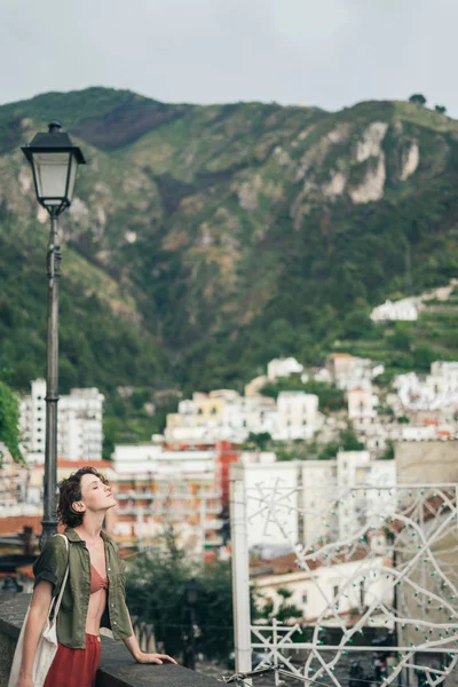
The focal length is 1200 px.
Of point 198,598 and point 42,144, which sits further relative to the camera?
point 198,598

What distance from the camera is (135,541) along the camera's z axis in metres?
51.6

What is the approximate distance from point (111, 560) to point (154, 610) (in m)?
20.7

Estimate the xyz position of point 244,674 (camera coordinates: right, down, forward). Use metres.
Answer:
(0.05, 0.99, 3.57)

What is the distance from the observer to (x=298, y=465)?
68688mm

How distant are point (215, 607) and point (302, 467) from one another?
43.4m

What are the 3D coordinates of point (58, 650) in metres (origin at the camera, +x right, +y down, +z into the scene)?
(-0.45, 0.81, 3.14)

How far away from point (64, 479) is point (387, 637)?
17178 mm

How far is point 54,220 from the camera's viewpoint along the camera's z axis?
6.00m

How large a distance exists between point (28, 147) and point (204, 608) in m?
19.9

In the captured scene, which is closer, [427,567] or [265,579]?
[427,567]

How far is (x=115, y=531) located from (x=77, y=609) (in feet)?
217

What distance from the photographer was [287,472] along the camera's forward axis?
67.1 m

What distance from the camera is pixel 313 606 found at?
36656 millimetres

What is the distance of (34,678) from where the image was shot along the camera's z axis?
3.06 meters

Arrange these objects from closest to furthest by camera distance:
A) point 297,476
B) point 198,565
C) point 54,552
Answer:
point 54,552 < point 198,565 < point 297,476

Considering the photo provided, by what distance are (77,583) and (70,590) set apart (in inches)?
1.1

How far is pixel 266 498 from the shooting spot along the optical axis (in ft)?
29.3

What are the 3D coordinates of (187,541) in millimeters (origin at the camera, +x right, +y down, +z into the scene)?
(-2070, 9782, 59281)

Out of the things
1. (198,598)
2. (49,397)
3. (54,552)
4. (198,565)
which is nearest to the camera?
(54,552)

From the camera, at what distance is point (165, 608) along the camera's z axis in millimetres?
22922

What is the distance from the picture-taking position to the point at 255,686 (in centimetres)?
1321

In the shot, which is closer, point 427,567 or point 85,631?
point 85,631
